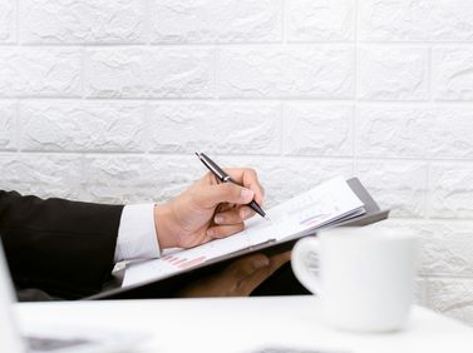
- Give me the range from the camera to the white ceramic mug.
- It's 1.25 metres away.
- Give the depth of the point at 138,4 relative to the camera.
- About 2.17 metres from the camera.
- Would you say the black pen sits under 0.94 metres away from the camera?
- No.
